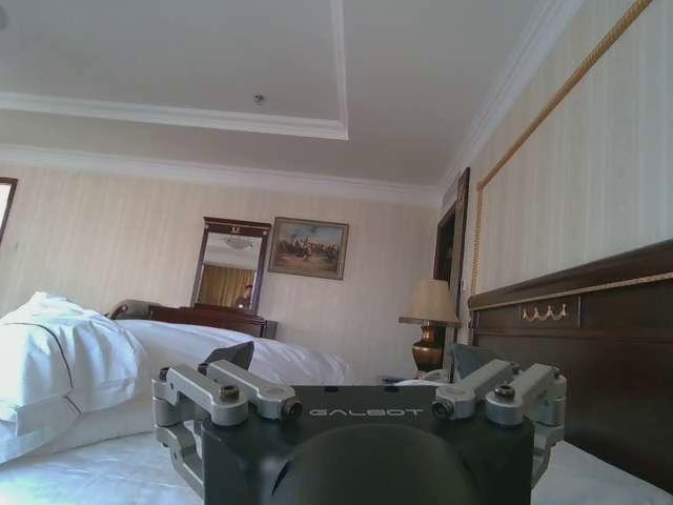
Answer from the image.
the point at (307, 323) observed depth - 419.1 cm
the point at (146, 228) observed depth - 447.7 cm
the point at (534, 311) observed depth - 158.2 cm
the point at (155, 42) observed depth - 271.1 cm
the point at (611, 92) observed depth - 129.6 cm
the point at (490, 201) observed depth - 252.0 cm
